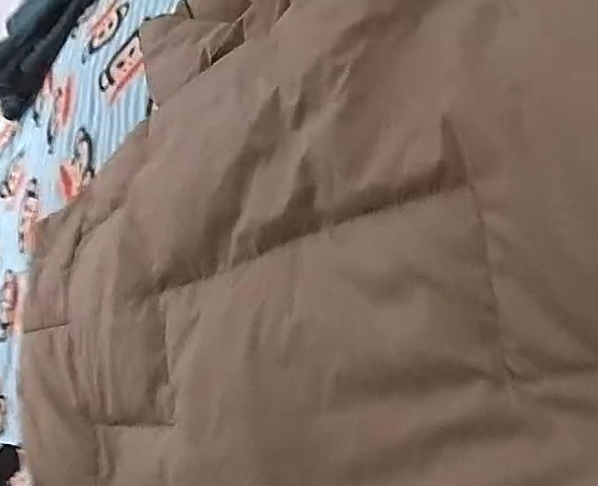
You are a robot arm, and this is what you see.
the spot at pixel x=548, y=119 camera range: 137 mm
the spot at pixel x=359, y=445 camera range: 161 mm
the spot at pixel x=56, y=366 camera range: 341 mm
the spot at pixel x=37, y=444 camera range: 344 mm
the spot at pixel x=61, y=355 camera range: 335 mm
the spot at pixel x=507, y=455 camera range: 132 mm
